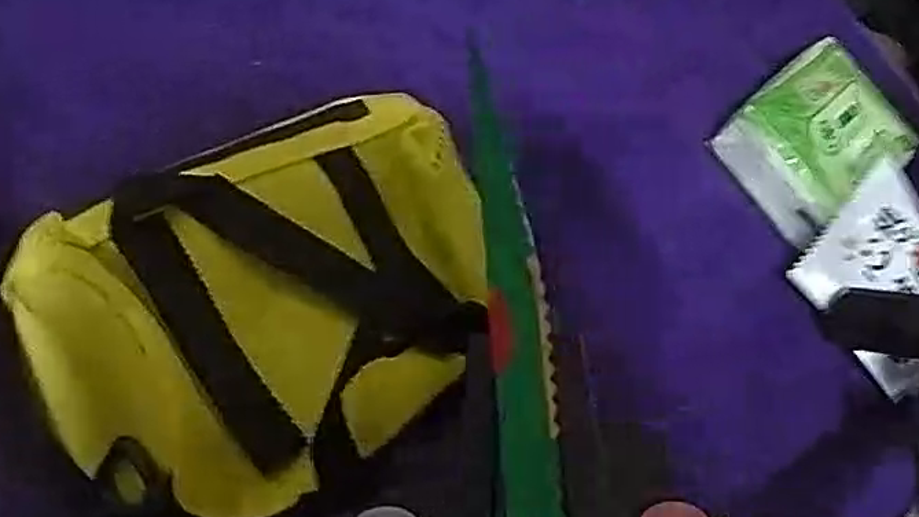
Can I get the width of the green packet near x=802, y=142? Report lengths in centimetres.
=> About 4.6 cm.
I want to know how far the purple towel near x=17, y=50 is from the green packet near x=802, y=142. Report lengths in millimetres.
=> It comes to 225 mm.
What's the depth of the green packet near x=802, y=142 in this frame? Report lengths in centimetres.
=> It's 26.0 cm away.
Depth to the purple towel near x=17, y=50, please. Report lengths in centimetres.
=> I'd say 16.5 cm.
